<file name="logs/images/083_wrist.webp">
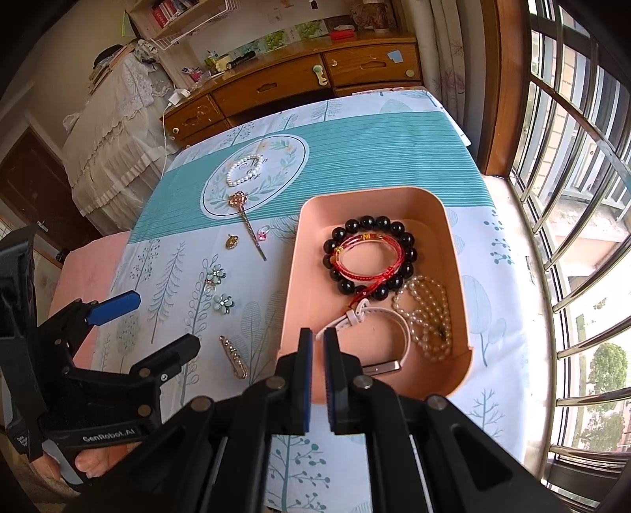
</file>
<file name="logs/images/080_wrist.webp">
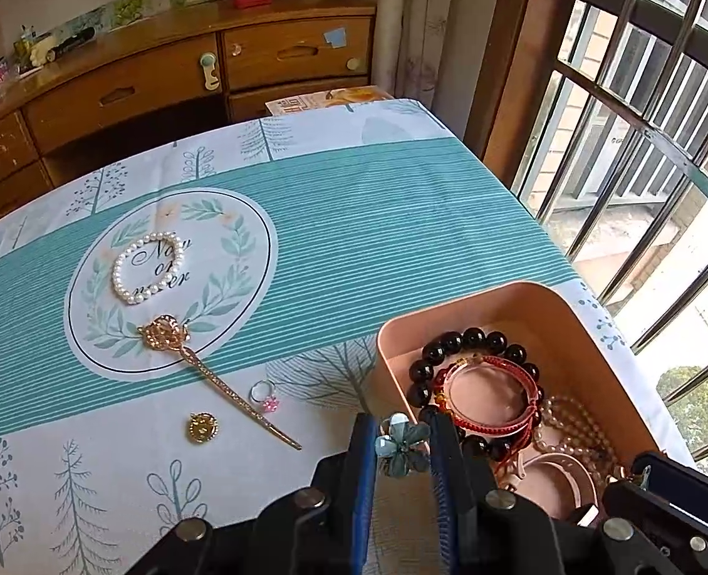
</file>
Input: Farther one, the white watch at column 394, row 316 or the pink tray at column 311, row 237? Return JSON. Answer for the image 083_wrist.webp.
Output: {"estimate": "pink tray"}
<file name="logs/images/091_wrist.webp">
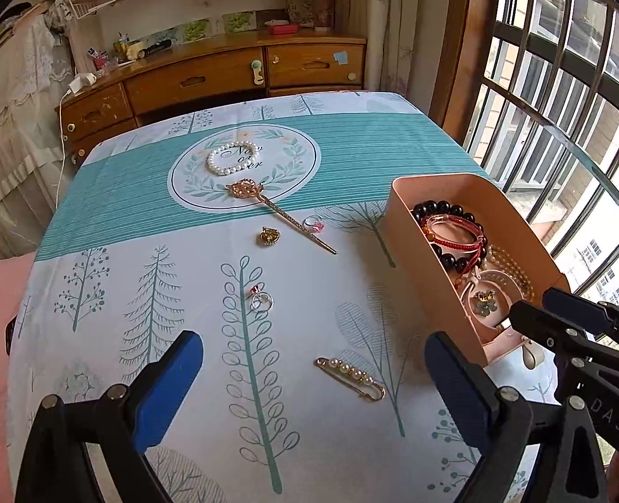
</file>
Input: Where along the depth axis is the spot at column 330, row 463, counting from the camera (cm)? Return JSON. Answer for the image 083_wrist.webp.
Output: {"estimate_cm": 15.2}
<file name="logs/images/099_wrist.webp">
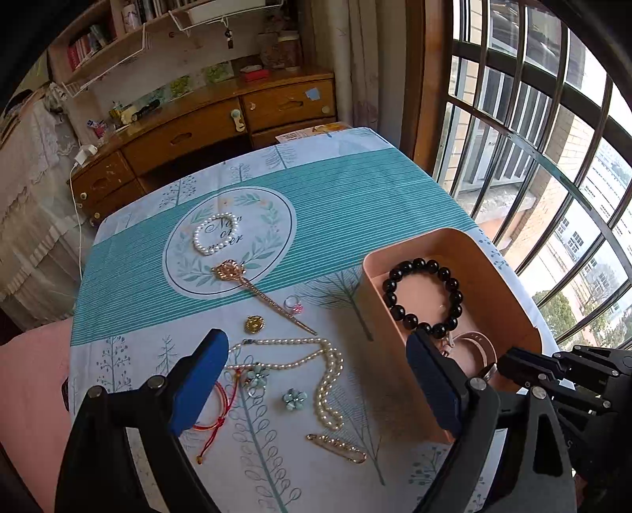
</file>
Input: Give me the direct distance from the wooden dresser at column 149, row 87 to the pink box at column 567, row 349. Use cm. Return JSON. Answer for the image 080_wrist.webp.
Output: {"estimate_cm": 90.2}
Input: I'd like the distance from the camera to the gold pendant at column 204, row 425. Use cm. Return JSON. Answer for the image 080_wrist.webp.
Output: {"estimate_cm": 21.3}
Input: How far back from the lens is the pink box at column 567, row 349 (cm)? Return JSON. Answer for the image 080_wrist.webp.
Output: {"estimate_cm": 22.6}
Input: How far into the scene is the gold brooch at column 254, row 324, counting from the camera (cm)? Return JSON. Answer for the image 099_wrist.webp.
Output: {"estimate_cm": 23.6}
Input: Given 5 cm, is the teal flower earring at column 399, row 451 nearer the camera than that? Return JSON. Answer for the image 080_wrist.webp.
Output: {"estimate": false}
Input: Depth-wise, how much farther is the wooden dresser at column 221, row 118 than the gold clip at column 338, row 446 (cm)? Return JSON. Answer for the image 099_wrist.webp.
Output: {"estimate_cm": 53.3}
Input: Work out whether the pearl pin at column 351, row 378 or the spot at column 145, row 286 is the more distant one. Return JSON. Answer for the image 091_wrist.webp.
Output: {"estimate": "spot at column 145, row 286"}
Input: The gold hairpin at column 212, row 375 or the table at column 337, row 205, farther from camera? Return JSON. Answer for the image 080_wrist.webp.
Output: {"estimate": "table"}
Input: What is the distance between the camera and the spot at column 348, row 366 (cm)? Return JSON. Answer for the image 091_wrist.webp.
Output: {"estimate_cm": 17.9}
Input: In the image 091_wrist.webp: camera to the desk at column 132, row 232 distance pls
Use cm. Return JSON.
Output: {"estimate_cm": 26.8}
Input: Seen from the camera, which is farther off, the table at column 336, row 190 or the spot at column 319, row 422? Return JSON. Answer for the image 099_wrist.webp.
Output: {"estimate": "table at column 336, row 190"}
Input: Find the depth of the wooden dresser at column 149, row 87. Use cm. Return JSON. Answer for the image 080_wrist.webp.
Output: {"estimate_cm": 68.5}
